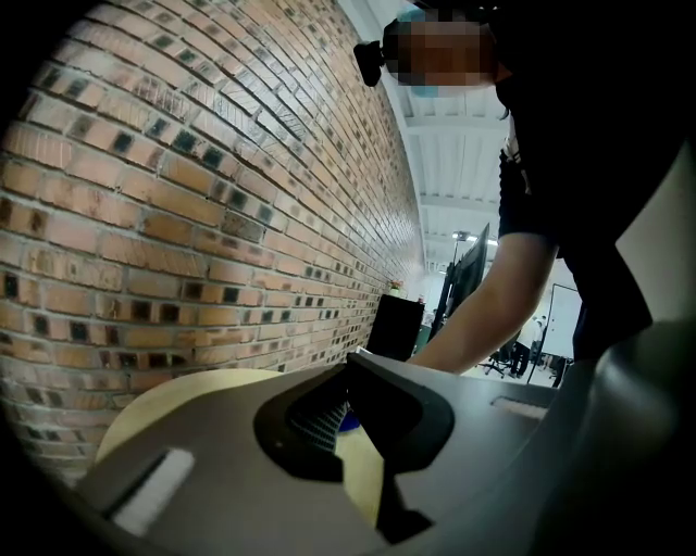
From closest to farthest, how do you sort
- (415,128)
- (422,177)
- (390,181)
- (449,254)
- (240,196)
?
(240,196)
(390,181)
(415,128)
(422,177)
(449,254)

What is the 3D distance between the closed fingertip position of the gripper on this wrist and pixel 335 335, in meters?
0.906

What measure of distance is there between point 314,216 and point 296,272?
8.79 inches

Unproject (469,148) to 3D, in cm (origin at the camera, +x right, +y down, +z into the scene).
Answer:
(160.5, -169.3, 155.2)

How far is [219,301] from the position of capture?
36.2 cm

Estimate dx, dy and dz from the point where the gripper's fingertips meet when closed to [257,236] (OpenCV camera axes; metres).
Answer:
(-0.266, -0.164, 0.314)

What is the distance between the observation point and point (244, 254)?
0.402 metres

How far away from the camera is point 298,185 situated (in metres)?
0.499

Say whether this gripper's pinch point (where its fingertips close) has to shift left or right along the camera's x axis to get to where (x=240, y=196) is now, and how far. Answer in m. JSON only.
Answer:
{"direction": "left", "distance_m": 0.282}

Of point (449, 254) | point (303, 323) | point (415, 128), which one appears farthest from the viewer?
point (449, 254)

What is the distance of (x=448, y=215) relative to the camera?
3317mm

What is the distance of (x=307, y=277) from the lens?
25.43 inches

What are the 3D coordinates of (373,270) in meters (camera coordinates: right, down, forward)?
(0.201, -0.035, 1.293)

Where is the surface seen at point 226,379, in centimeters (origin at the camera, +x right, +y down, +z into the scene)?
(-33.0, 28.4, 34.1)

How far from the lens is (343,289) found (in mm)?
922

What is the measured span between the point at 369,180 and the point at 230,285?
915mm

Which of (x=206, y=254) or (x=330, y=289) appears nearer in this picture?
(x=206, y=254)

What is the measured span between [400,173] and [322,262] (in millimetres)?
1355

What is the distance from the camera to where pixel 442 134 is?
56.21 inches

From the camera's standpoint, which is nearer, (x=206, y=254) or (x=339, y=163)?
(x=206, y=254)

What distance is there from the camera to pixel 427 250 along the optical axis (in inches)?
173.19

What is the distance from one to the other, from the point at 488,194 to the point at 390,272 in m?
2.616

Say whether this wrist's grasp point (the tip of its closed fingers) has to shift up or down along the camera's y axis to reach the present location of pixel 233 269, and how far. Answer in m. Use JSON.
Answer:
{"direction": "up", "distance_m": 0.068}

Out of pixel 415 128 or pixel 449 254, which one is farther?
pixel 449 254

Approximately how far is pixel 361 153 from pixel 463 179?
8.367 feet

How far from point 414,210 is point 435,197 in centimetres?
107.3

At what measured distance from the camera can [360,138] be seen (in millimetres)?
729
